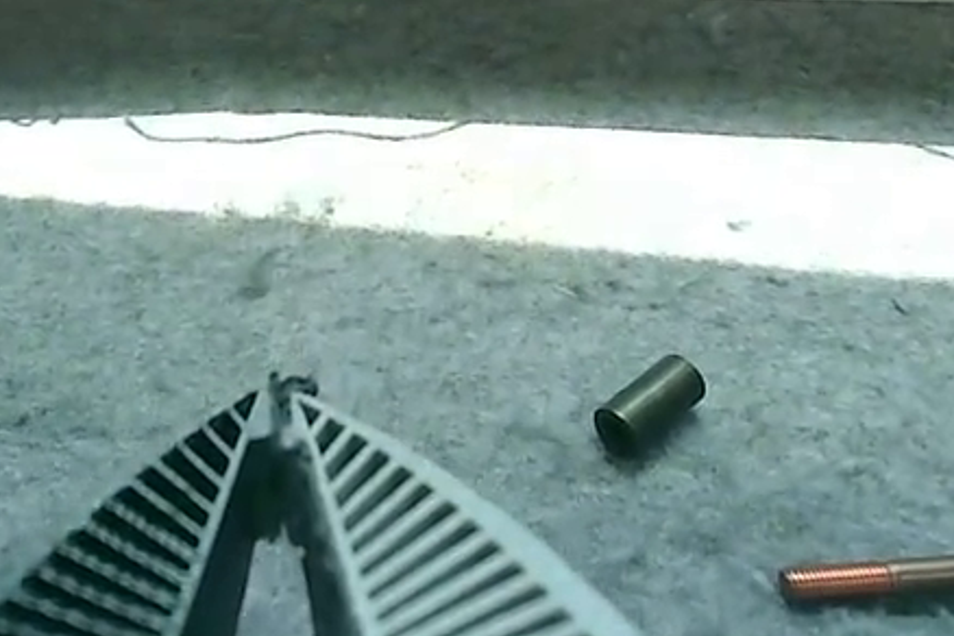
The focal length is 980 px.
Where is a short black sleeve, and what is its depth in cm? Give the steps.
Pixel: (652, 406)
Endpoints: (604, 441), (696, 368)
Size in pixels = sqrt((696 - 604)^2 + (441 - 368)^2) = 117 px
Actual size: about 3.7 cm
Depth = focal length * actual size / size in pixels = 980 * 3.7 / 117 = 31.0 cm
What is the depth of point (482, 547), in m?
0.098
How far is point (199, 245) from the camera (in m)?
0.384
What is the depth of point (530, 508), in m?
0.297
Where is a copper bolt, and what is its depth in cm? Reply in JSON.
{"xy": [907, 573], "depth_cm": 27.2}
